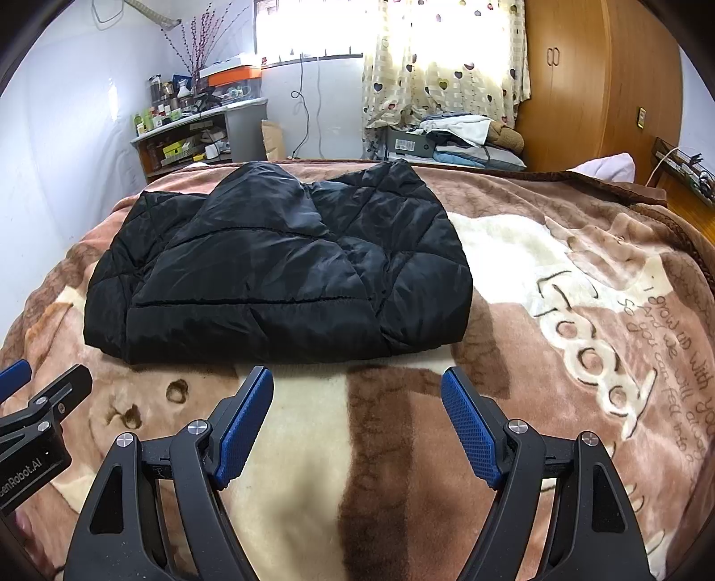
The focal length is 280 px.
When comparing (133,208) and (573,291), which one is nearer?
(133,208)

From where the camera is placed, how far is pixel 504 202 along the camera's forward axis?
0.578m

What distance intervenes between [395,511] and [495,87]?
67.45 inches

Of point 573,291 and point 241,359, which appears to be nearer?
point 241,359

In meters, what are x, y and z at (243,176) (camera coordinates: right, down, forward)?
(-0.138, -0.155, 0.298)

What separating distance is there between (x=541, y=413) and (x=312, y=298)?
0.279 metres

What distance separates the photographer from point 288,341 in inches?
10.10

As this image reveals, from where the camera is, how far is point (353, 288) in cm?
26.3

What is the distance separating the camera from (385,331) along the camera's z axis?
265 millimetres

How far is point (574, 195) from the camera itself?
615 millimetres

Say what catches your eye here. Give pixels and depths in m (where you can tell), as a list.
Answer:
- wooden wardrobe (594, 80)
- jacket (277, 267): 0.260 m

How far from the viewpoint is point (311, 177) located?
684mm

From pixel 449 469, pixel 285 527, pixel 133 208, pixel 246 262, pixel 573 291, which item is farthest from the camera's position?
pixel 573 291

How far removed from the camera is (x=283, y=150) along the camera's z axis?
141.1 cm

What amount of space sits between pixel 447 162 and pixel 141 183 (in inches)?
67.40

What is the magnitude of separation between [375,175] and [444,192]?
37.2 centimetres

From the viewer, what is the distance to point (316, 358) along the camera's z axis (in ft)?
0.882

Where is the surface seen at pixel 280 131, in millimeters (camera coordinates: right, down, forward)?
(-442, -1006, 1369)
